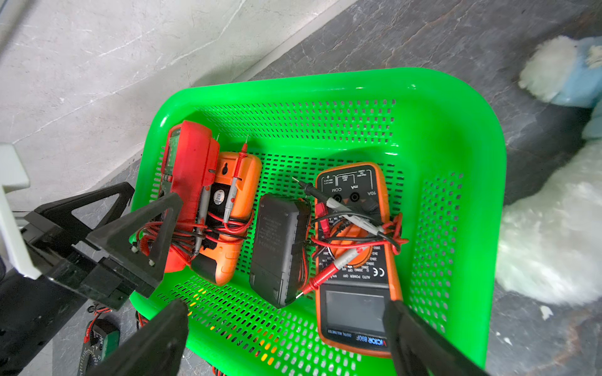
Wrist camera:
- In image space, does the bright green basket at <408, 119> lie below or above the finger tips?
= above
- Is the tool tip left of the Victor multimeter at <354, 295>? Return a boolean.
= true
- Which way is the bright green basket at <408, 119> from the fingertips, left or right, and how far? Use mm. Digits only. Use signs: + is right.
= 105
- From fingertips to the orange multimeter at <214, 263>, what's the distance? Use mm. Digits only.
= 207
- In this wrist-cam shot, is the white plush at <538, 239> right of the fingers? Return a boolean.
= true
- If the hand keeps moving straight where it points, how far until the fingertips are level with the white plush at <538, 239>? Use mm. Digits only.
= 51
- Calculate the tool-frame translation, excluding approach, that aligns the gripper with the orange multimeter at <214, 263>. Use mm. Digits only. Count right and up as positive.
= -100, -115
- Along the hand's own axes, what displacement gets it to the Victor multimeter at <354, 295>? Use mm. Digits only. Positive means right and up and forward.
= 60, -88, 76
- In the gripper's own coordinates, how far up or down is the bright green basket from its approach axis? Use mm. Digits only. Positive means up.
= 55
